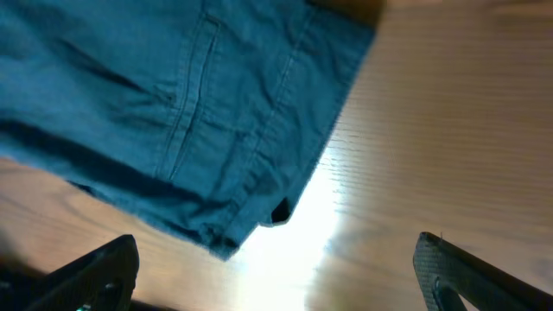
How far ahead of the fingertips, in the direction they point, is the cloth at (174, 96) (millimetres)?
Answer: The forward offset of the cloth at (174, 96) from the gripper's fingertips along the tool axis is 152 millimetres.
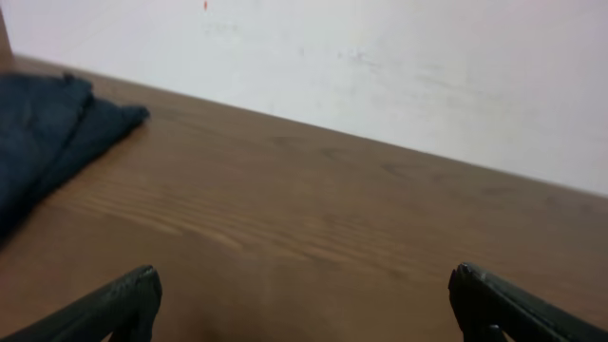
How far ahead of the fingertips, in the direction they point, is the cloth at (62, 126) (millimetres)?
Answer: The forward offset of the cloth at (62, 126) from the gripper's fingertips along the tool axis is 263 millimetres.
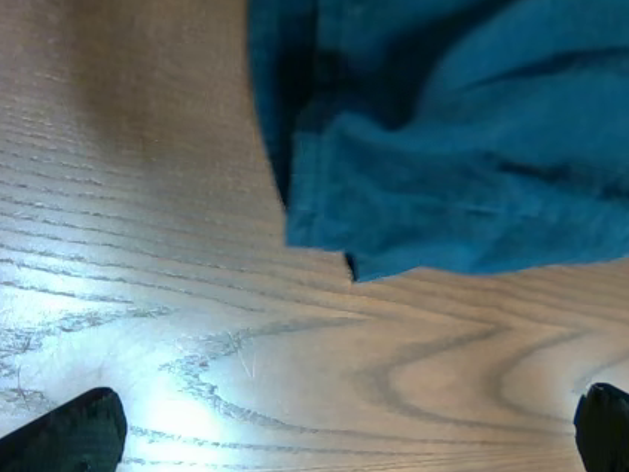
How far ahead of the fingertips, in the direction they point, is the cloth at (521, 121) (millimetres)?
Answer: The forward offset of the cloth at (521, 121) from the gripper's fingertips along the tool axis is 219 millimetres.
